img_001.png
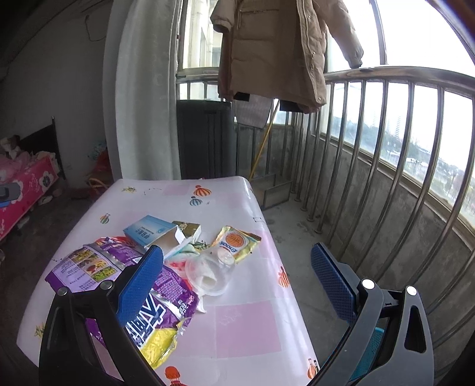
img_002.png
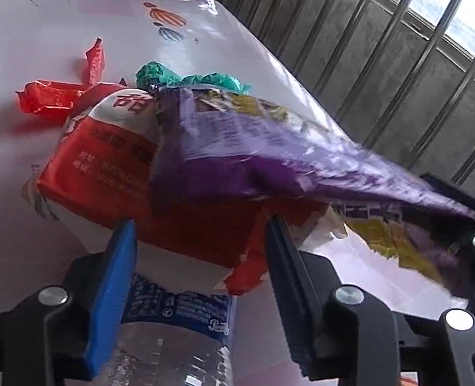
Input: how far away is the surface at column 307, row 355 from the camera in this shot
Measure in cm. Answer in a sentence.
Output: The depth of the surface at column 307, row 355 is 7.6 cm.
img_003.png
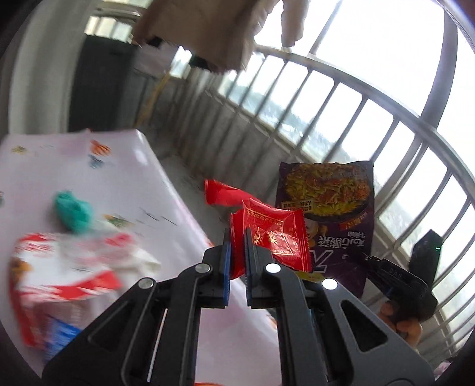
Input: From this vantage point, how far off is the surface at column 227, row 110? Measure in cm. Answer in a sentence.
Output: The distance from the camera to the surface at column 227, row 110 is 110.7 cm.
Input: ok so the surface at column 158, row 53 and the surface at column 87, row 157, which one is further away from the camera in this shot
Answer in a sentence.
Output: Of the surface at column 158, row 53 and the surface at column 87, row 157, the camera is farther from the surface at column 158, row 53.
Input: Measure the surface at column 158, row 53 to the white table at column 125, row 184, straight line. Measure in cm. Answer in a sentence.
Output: The surface at column 158, row 53 and the white table at column 125, row 184 are 114.9 cm apart.
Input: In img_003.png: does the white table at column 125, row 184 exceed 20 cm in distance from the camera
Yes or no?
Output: yes
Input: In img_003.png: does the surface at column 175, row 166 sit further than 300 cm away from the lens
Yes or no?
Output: no
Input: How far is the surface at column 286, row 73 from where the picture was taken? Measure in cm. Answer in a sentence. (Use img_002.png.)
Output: The z-distance from the camera to the surface at column 286, row 73 is 56.0 cm.
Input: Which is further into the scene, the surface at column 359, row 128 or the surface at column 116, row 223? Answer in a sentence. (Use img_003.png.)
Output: Ranking the surface at column 359, row 128 and the surface at column 116, row 223 by depth, the farther comes out as the surface at column 359, row 128.
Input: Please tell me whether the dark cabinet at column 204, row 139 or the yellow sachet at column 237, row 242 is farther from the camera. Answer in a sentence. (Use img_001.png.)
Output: Of the two, the dark cabinet at column 204, row 139 and the yellow sachet at column 237, row 242, the farther is the dark cabinet.
